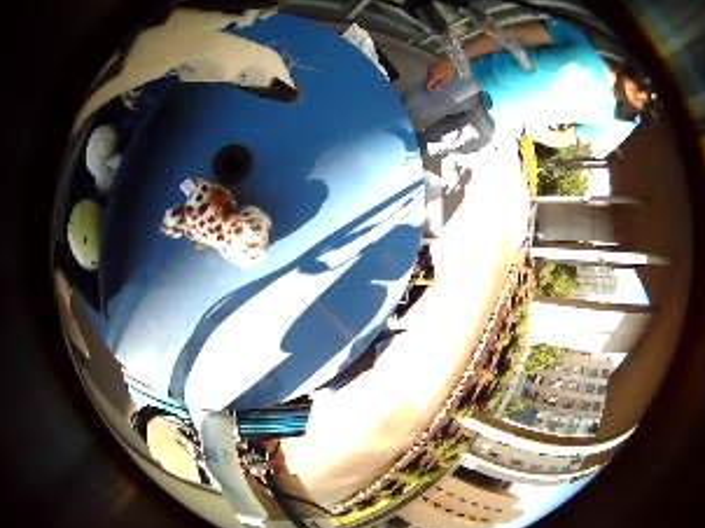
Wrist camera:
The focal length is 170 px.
- Compare the depth of point x=461, y=304 and point x=514, y=211; which is closer to the camera?
(A) point x=461, y=304 (B) point x=514, y=211
- (A)
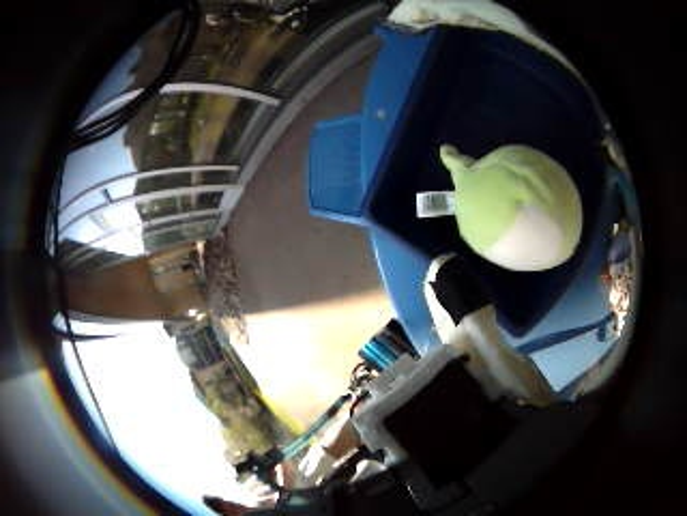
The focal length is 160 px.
- Compare the depth of point x=335, y=108 and point x=398, y=347; which is closer to the camera?
(A) point x=335, y=108 (B) point x=398, y=347
- (B)
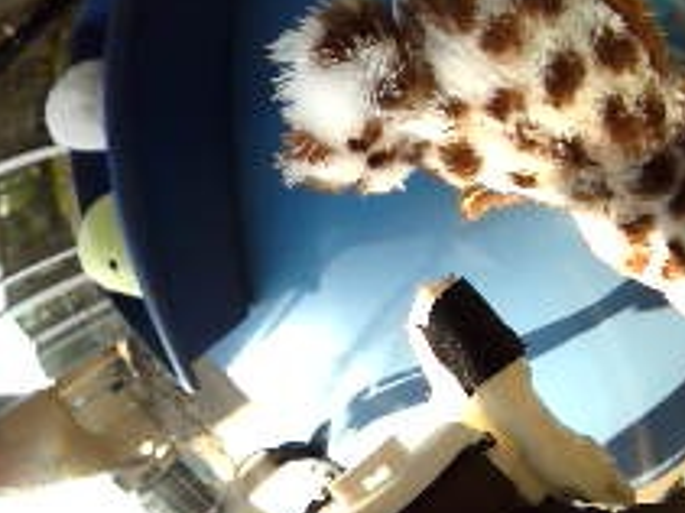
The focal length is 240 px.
- Compare the depth of point x=193, y=459 and point x=222, y=125; which is closer to the camera?
(A) point x=193, y=459 (B) point x=222, y=125
- (B)
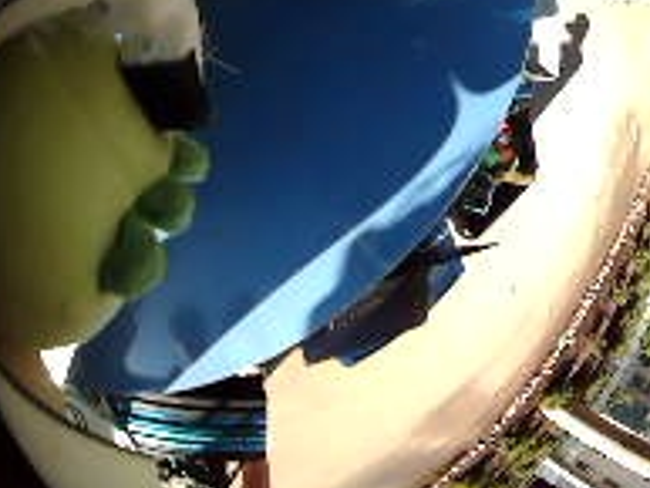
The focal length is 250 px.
- Compare the depth of point x=240, y=368 and point x=274, y=85; which is closer to the camera?
(A) point x=240, y=368 (B) point x=274, y=85
- (B)
